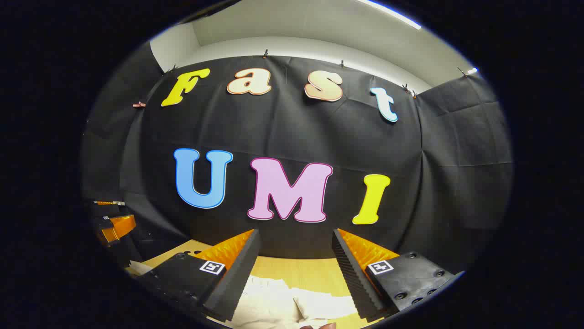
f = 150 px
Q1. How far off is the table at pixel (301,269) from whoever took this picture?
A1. 58.5 centimetres

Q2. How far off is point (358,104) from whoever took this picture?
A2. 70.9 centimetres

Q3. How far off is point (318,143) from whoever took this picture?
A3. 67.4 centimetres

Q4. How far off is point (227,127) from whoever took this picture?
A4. 65.2 centimetres

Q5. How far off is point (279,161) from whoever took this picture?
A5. 64.9 centimetres

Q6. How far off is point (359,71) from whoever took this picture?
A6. 76.4 centimetres

